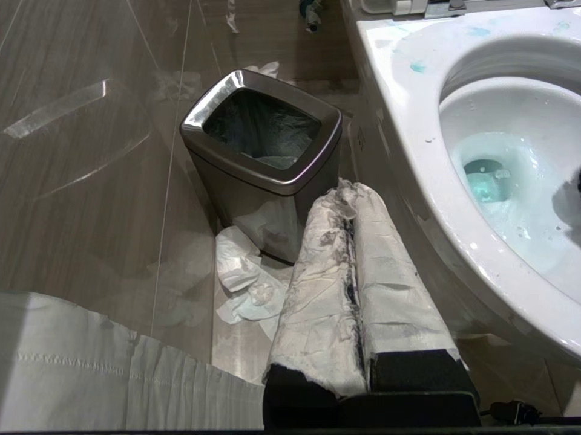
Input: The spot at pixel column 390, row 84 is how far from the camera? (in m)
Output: about 0.470 metres
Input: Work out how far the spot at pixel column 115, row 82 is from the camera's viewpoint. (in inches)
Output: about 16.6 inches
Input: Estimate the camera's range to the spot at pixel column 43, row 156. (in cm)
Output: about 28.7 centimetres
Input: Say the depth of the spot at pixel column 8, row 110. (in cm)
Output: about 25.5 centimetres
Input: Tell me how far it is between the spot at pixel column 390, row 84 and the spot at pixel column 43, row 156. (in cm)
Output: about 36.5 centimetres
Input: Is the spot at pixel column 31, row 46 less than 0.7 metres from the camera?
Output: yes
